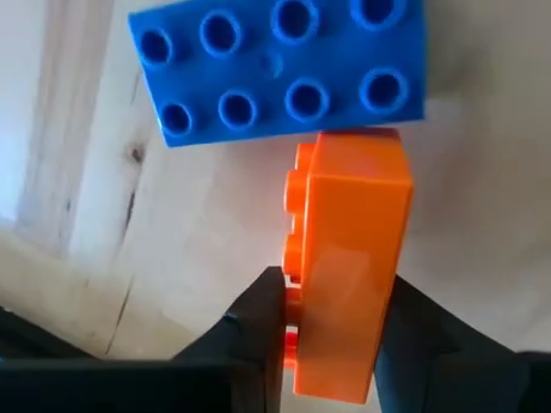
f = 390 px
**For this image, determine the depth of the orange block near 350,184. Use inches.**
2.7

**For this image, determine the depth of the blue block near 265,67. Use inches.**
3.1

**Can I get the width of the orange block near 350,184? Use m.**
0.024

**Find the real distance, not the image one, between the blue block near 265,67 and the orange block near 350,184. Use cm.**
3.2

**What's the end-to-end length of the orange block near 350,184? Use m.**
0.064

